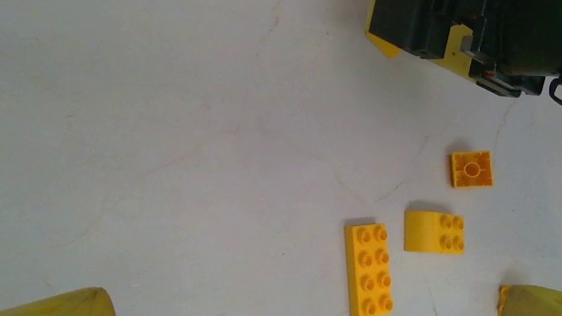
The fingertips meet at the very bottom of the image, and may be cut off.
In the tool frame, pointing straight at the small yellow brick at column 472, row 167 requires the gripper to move down.
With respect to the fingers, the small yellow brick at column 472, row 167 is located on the right.
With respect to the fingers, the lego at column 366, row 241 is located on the right.
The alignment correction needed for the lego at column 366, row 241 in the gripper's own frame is 4.3 cm to the right and 9.3 cm down.
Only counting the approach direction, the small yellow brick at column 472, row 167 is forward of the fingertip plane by 24.0 cm.
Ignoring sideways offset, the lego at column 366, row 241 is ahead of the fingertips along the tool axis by 14.9 cm.
